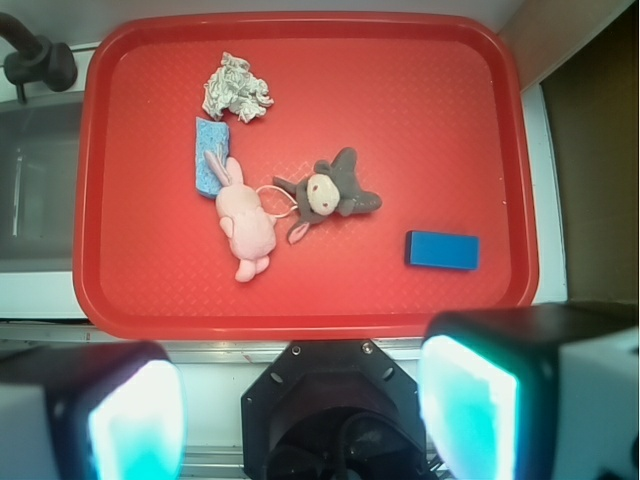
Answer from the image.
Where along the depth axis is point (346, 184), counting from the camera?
Looks like 27.0 centimetres.

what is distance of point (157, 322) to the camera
Looks like 28.3 centimetres.

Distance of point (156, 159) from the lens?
About 30.1 centimetres.

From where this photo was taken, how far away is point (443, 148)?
Depth: 30.7 centimetres.

